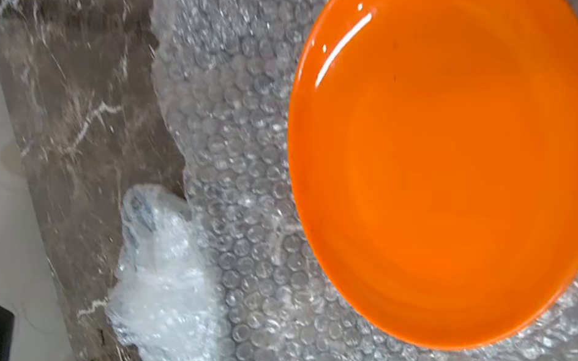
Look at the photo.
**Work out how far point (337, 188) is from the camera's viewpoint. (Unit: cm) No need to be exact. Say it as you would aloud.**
Twenty-two centimetres.

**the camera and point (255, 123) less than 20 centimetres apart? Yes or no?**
No.

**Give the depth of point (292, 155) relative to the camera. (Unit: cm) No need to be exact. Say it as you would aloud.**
Twenty-two centimetres.

